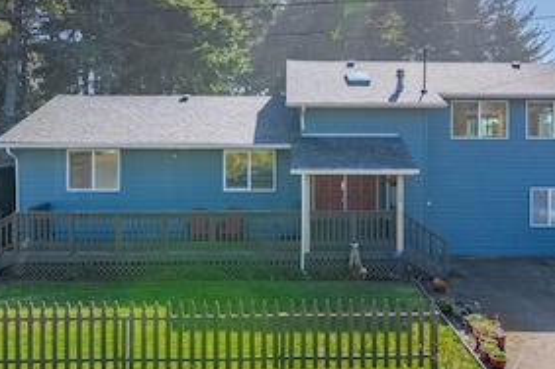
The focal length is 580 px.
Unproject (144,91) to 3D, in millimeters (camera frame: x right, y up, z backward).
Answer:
(-7021, 4986, -30427)

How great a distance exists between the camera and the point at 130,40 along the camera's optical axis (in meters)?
28.5

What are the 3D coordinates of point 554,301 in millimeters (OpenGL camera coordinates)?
(5761, -2361, -12541)

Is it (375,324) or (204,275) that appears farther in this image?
(204,275)

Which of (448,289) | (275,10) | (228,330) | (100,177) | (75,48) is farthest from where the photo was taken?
(275,10)

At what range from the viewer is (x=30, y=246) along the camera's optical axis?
14611 mm

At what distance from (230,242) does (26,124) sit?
270 inches

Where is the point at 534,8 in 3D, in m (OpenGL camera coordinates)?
(21.01, 14.39, -45.88)

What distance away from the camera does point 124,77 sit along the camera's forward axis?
1161 inches

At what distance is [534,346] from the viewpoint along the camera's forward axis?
390 inches

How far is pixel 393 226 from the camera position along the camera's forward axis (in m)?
15.0

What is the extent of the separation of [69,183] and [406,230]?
9.13 metres

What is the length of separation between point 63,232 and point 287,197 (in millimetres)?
5889

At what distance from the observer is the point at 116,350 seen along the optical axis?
8403mm

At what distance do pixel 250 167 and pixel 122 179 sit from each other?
137 inches

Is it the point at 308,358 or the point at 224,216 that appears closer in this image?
the point at 308,358

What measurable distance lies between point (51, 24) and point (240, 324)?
23327 mm

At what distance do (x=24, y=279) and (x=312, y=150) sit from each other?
7574mm

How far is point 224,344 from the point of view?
8874 millimetres

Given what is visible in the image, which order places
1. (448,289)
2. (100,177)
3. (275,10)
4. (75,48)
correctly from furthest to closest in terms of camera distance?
(275,10)
(75,48)
(100,177)
(448,289)

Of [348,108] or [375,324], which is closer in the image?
[375,324]

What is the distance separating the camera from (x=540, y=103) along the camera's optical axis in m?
16.5

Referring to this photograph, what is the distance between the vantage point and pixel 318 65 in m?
19.5
